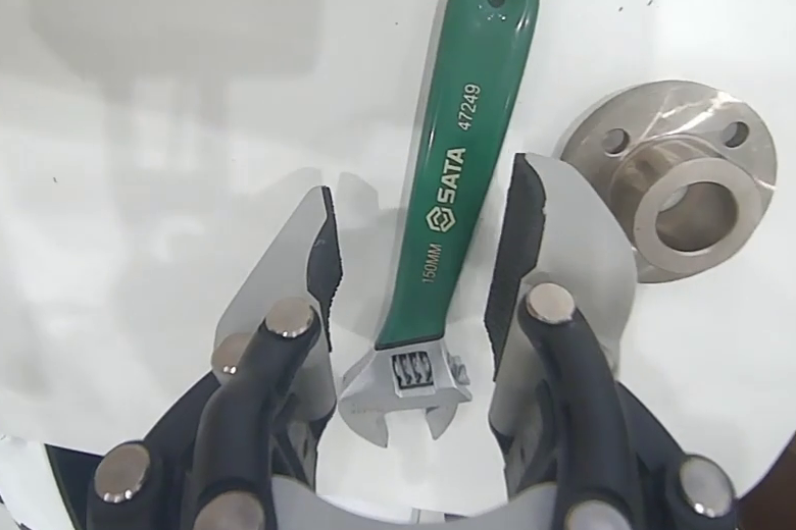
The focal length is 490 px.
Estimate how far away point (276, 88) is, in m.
0.129
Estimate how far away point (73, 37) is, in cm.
12.5
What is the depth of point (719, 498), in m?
0.065
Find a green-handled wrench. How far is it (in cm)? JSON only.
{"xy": [491, 6], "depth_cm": 11.3}
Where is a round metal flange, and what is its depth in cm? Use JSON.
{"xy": [677, 160], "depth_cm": 11.1}
